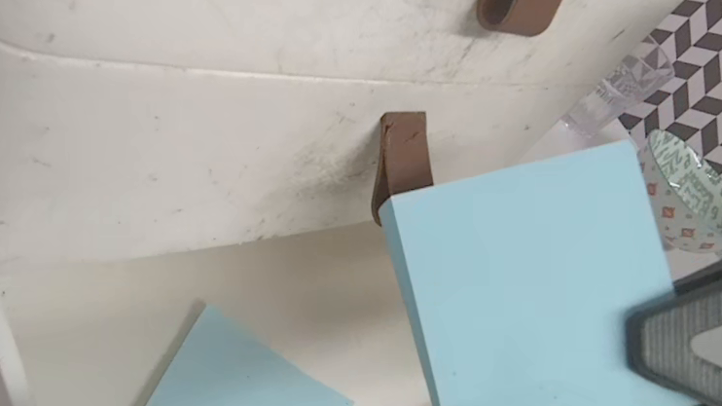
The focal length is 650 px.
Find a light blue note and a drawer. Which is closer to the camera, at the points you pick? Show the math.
Light blue note: at (523, 248), depth: about 20.2 cm
Drawer: at (63, 338), depth: about 25.7 cm
Comparison: 20.2 < 25.7
Answer: light blue note
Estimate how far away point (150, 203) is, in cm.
18.4
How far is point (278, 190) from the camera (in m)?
0.216
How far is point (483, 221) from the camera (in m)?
0.204
